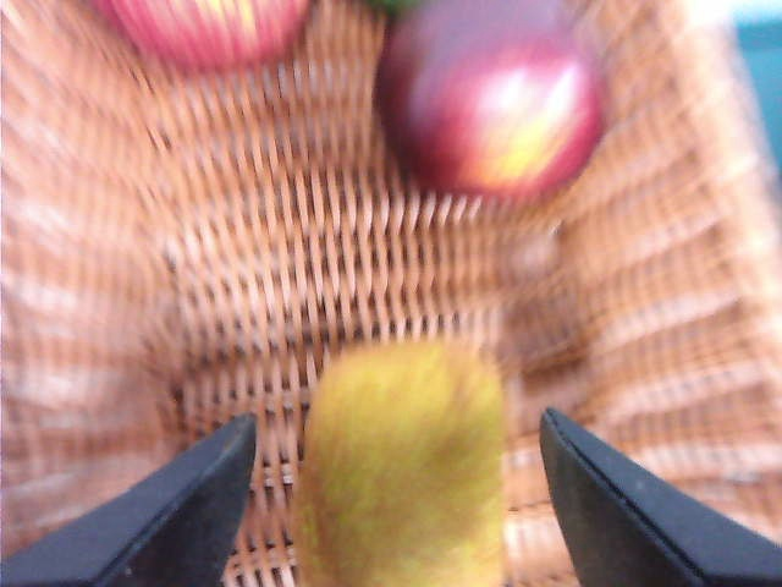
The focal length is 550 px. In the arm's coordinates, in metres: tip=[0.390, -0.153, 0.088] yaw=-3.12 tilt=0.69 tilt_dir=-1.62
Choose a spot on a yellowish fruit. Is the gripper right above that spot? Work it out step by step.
Yellowish fruit: pixel (403, 465)
Where the gripper would land: (403, 429)
Error right in the image ≈ 0.001 m
Error up in the image ≈ -0.008 m
Image right, in the arm's axes = (cos(yaw), sin(yaw)) = (cos(-3.12), sin(-3.12)) = (-1.000, -0.022)
Image up, in the arm's axes = (-sin(yaw), cos(yaw)) = (0.022, -1.000)
Move = error right × image right + error up × image up = 0.001 × (-1.000, -0.022) + (-0.008) × (0.022, -1.000) = (-0.001, 0.008) m
Goal = tip + move = (0.390, -0.153) + (-0.001, 0.008) = (0.389, -0.145) m
Distance to move = √((-0.001)² + 0.008²) = 0.008 m
Lined up (within 0.02 m)? 0.008 < 0.02, so yes
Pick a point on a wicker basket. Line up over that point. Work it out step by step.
Wicker basket: pixel (246, 270)
Where the gripper would land: (403, 429)
Error right in the image ≈ -0.048 m
Error up in the image ≈ 0.055 m
Image right, in the arm's axes = (cos(yaw), sin(yaw)) = (cos(-3.12), sin(-3.12)) = (-1.000, -0.022)
Image up, in the arm's axes = (-sin(yaw), cos(yaw)) = (0.022, -1.000)
Move = error right × image right + error up × image up = -0.048 × (-1.000, -0.022) + 0.055 × (0.022, -1.000) = (0.049, -0.054) m
Goal = tip + move = (0.390, -0.153) + (0.049, -0.054) = (0.439, -0.207) m
Distance to move = √(0.049² + (-0.054)²) = 0.073 m
Lined up already (within 0.02 m)? 0.073 ≥ 0.02, so no
